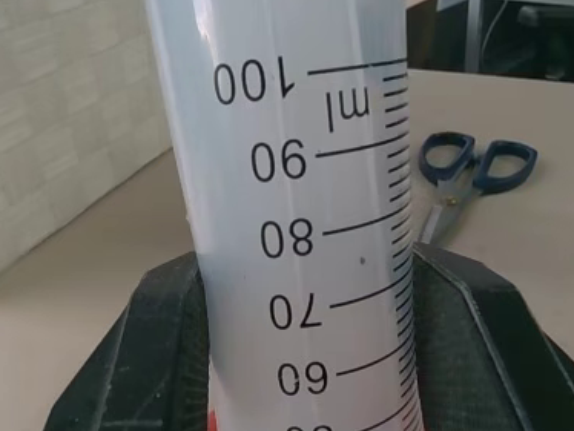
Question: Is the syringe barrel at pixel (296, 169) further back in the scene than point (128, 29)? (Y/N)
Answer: N.

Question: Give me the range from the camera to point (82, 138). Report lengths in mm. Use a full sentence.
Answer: Point (82, 138) sits 359 mm from the camera.

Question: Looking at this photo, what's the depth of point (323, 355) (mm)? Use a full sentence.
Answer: Point (323, 355) is at a depth of 85 mm.

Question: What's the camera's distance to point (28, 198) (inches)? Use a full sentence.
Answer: From the lens, point (28, 198) is about 12.9 in away.

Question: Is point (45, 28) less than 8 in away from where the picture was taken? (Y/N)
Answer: N.

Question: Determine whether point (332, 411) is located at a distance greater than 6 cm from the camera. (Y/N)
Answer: Y.

